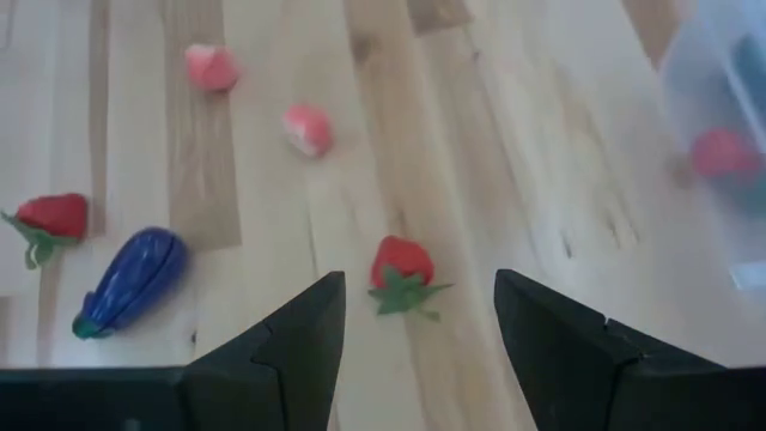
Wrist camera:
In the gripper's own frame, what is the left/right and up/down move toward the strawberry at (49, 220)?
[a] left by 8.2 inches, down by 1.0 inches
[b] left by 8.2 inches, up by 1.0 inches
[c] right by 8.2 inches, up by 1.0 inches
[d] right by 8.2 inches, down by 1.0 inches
[a] left by 8.2 inches, down by 1.0 inches

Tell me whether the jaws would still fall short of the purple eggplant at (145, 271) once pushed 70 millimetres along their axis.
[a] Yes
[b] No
[a] Yes

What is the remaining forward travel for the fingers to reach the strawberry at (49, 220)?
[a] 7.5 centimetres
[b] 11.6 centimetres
[b] 11.6 centimetres

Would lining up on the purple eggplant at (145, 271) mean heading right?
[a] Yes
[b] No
[b] No

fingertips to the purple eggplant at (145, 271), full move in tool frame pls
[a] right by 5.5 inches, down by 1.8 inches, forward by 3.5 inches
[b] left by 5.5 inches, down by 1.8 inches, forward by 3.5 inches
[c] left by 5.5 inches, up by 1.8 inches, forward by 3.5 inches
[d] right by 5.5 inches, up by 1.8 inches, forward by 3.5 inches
[b] left by 5.5 inches, down by 1.8 inches, forward by 3.5 inches

